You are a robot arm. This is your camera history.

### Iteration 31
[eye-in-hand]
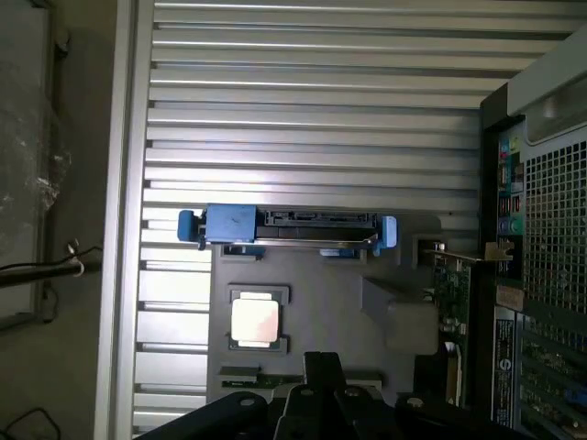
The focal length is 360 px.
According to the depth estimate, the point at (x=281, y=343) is 33 centimetres from the camera.

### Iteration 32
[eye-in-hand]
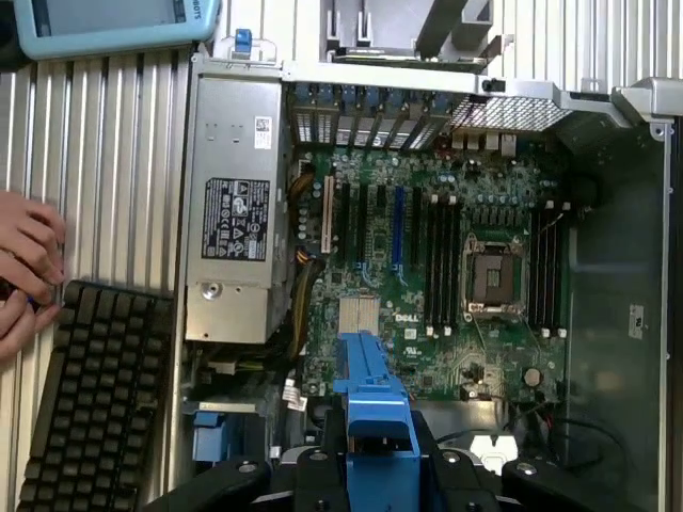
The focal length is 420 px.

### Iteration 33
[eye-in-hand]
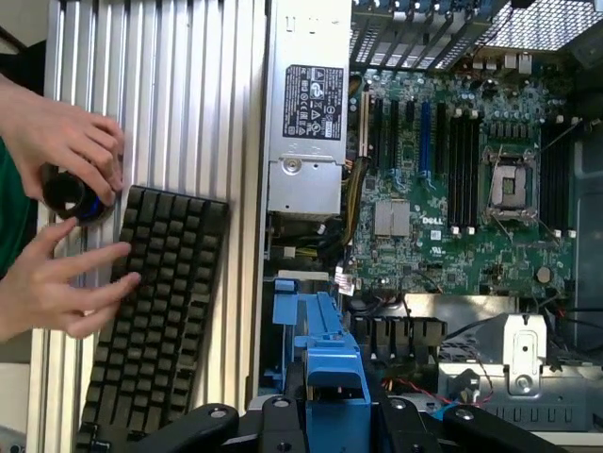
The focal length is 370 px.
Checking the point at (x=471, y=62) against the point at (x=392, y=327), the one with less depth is the point at (x=392, y=327).
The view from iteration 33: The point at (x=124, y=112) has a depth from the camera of 49 centimetres.
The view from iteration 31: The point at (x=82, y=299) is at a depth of 119 centimetres.
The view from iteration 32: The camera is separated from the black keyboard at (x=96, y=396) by 46 centimetres.
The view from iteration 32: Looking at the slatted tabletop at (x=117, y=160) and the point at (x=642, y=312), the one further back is the slatted tabletop at (x=117, y=160).
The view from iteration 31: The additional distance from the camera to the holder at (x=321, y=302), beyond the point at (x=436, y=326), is 13 centimetres.
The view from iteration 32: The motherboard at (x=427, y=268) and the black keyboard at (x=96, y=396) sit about 40 centimetres from each other.
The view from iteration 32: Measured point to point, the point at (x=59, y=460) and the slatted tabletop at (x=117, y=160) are 34 centimetres apart.
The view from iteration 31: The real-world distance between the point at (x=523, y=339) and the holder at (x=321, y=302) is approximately 18 centimetres.
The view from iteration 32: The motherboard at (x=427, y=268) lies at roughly 49 centimetres from the camera.
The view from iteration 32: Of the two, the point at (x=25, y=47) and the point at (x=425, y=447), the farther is the point at (x=25, y=47).
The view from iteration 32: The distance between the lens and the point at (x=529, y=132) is 47 centimetres.
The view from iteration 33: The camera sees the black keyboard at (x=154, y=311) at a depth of 45 centimetres.
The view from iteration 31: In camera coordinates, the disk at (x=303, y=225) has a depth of 19 centimetres.
